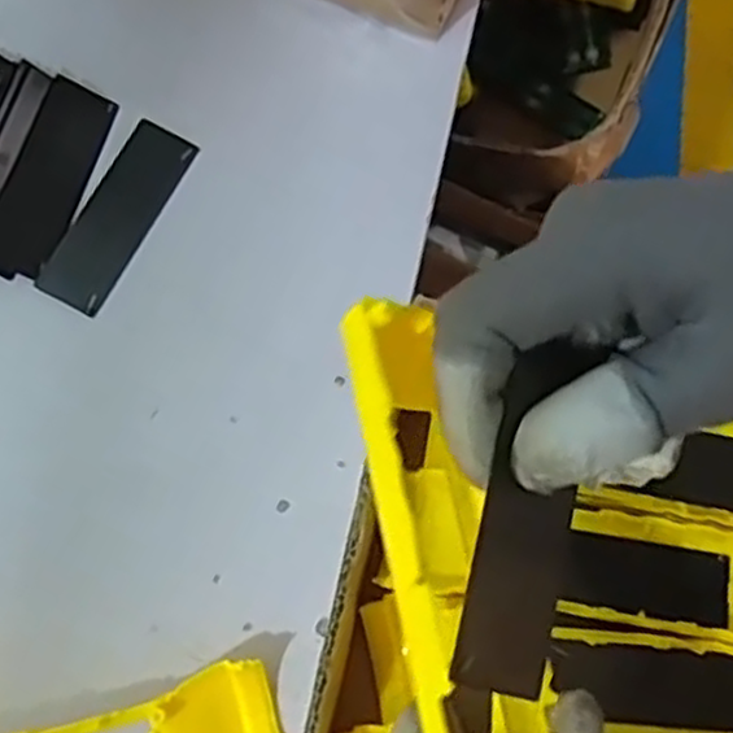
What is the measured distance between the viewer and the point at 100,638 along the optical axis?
361mm

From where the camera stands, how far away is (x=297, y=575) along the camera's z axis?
0.371 meters

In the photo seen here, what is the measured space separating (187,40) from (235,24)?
0.082ft

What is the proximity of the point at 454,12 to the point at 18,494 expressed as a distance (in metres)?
0.298

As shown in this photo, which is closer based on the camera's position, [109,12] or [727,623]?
[727,623]

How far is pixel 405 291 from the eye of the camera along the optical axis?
0.403 meters

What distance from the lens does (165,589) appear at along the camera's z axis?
367 millimetres

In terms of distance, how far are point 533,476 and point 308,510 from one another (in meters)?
0.178

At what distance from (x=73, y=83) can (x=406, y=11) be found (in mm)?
156

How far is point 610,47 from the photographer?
2.203 ft

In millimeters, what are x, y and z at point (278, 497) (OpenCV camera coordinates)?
(-37, 55, 379)

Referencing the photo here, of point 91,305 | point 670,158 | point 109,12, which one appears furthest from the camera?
point 670,158

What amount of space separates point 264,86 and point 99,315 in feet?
0.447

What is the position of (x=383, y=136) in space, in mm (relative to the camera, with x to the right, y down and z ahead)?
(8, -106, 424)

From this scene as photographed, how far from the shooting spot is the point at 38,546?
0.370m

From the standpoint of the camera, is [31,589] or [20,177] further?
[20,177]

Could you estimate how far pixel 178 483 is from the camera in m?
0.379

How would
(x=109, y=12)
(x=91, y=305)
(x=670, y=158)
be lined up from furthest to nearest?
(x=670, y=158)
(x=109, y=12)
(x=91, y=305)

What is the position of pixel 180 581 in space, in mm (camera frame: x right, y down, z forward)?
(-76, 88, 368)

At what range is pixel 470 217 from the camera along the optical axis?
0.655 metres

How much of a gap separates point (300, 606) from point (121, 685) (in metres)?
0.077

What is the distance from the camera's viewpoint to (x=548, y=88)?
0.653m

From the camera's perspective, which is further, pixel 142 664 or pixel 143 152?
pixel 143 152
